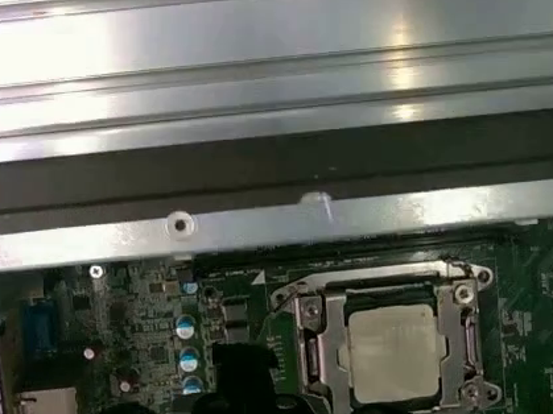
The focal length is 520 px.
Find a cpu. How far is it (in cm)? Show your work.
Location: (396, 354)
Endpoints: (349, 357), (445, 348)
Size in the image = √((445 - 349)² + (357 - 348)²) = 96 px
Physical size ≈ 4.5 cm
Depth = focal length × physical size / size in the image = 520 × 4.5 / 96 = 24.4 cm
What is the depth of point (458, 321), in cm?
23.6
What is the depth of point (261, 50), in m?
0.264
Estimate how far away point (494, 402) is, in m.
0.244
